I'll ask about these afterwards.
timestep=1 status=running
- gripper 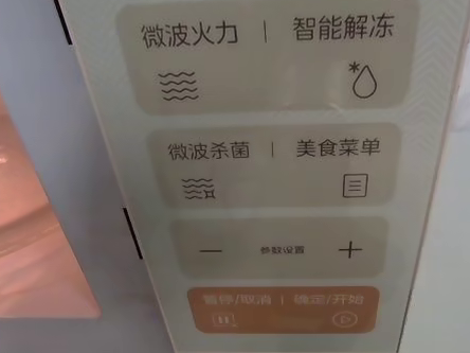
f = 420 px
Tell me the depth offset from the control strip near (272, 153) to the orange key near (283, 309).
~3.0 centimetres
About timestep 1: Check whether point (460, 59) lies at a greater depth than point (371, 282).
no
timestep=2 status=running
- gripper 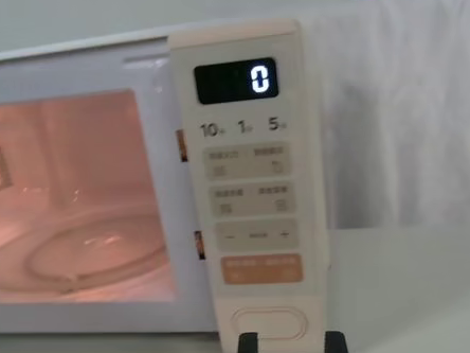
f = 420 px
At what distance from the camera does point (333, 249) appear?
~50.5 centimetres
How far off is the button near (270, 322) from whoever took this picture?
~30.6 centimetres
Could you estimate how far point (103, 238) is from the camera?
~50.9 centimetres
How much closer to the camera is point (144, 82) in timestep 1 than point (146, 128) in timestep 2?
19.5 centimetres
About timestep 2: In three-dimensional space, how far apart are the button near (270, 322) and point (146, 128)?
~16.6 centimetres
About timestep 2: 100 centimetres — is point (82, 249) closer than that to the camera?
yes
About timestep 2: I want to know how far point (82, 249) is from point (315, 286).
~30.2 centimetres
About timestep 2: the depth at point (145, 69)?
~27.5 centimetres
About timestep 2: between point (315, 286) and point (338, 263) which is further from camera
point (338, 263)
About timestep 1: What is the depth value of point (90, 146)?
~10.4 centimetres
